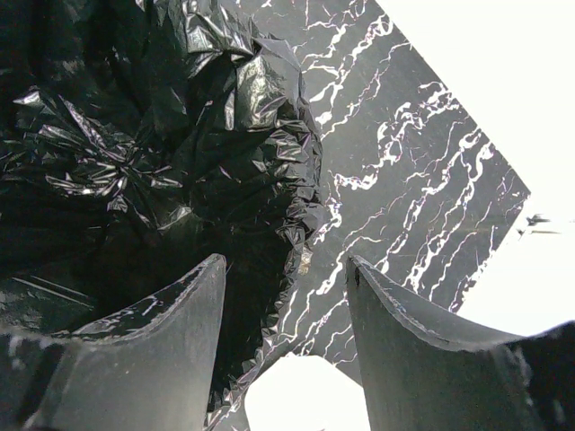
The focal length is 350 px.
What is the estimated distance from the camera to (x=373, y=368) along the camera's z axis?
104 mm

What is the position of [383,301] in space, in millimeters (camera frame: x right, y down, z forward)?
(25, 22, 94)

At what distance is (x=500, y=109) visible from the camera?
1.676ft

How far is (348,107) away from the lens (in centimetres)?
48.2

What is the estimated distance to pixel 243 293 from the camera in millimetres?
184

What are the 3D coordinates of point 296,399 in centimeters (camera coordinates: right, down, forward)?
(0.7, 22.0, 42.8)

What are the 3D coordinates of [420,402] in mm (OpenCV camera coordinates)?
(26, 36, 69)

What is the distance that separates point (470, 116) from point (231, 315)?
1.731ft

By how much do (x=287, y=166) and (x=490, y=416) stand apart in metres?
0.128

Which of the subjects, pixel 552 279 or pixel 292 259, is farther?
pixel 552 279

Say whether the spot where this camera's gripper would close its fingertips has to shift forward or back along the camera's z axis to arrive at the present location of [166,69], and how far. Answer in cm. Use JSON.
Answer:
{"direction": "forward", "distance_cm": 2.1}

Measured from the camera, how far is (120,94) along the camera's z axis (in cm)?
25.0

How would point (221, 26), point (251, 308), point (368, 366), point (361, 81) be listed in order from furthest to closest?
point (361, 81) → point (251, 308) → point (221, 26) → point (368, 366)

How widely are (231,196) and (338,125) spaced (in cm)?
31.4

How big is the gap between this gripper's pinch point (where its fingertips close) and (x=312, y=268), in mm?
320

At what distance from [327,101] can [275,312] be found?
37.3 cm

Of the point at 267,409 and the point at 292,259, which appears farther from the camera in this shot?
the point at 267,409

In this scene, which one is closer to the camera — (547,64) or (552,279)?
(547,64)

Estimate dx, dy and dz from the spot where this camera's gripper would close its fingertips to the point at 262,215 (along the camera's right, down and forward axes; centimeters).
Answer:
(-1.3, -2.1, 3.1)

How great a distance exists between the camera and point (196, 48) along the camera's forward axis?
5.90 inches

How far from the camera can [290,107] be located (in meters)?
0.156

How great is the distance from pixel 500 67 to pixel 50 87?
50.8 cm

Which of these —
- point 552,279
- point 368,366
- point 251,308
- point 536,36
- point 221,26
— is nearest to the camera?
point 368,366

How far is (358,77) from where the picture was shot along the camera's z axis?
0.487 meters

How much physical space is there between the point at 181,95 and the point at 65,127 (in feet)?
0.503

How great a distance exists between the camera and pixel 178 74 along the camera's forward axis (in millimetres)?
166

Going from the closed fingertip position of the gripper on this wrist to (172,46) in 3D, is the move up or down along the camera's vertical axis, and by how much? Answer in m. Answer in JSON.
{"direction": "up", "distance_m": 0.097}
